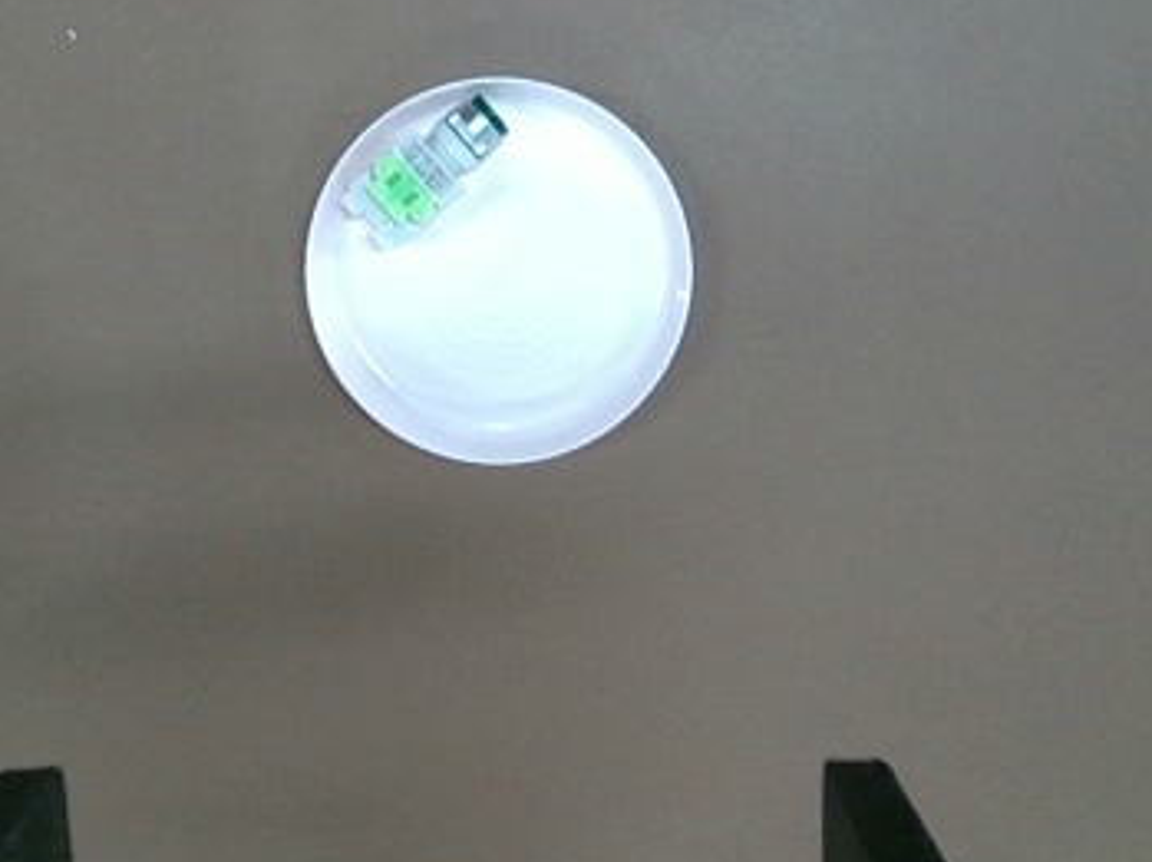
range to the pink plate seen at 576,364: 627 millimeters
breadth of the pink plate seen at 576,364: 187 millimeters
